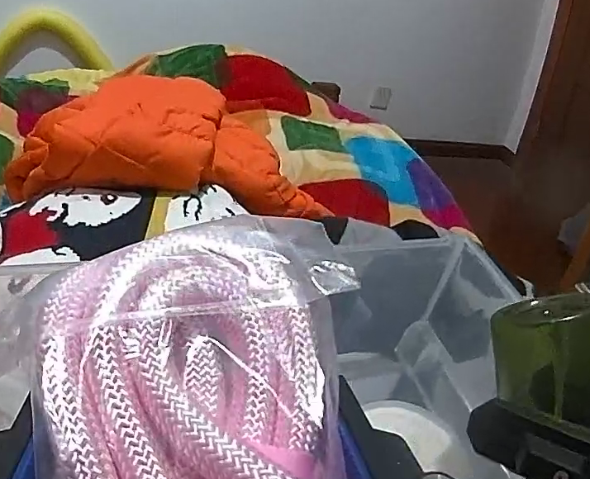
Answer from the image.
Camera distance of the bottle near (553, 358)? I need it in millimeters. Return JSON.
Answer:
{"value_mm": 134}
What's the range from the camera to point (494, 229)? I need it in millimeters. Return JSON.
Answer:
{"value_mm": 1860}
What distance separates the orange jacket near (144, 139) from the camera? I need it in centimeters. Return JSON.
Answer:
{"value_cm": 36.6}
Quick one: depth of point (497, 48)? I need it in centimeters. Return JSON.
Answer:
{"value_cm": 209.8}
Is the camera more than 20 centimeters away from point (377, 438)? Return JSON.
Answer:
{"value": false}
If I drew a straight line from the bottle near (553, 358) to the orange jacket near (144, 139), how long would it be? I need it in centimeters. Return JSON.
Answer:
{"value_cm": 31.9}
